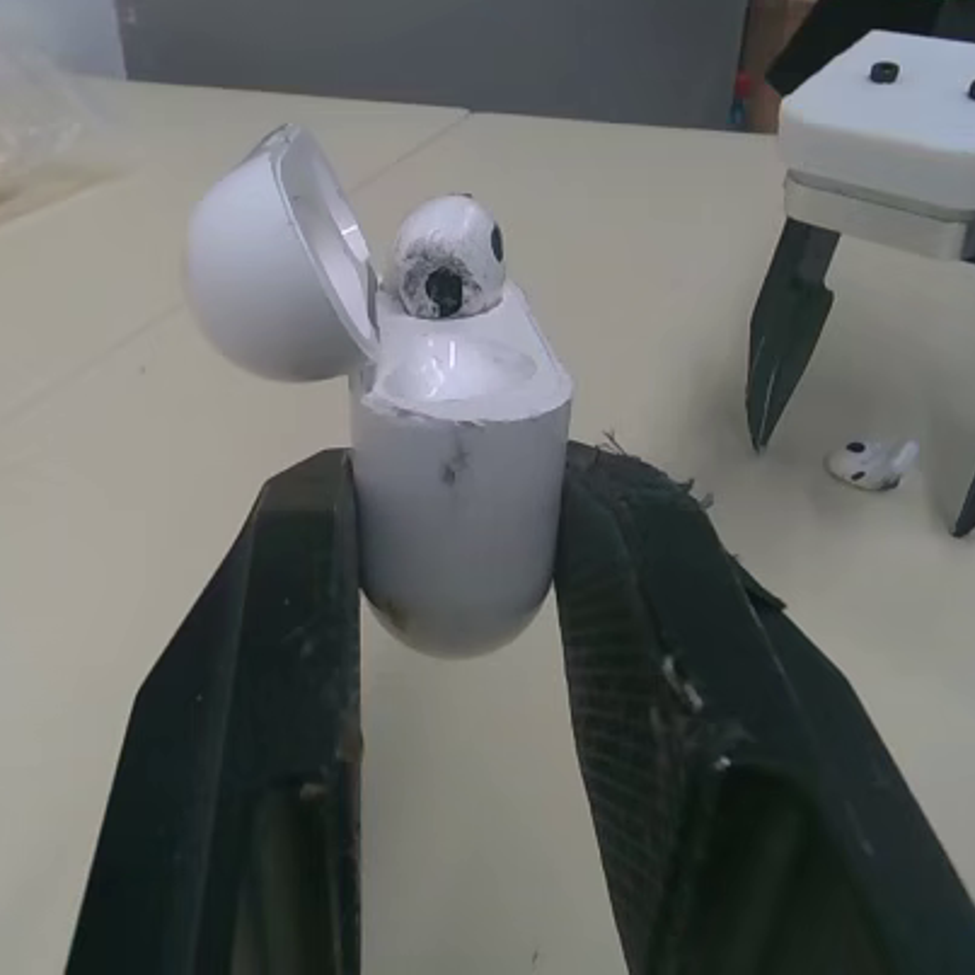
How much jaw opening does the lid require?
Something like 1.7 centimetres.
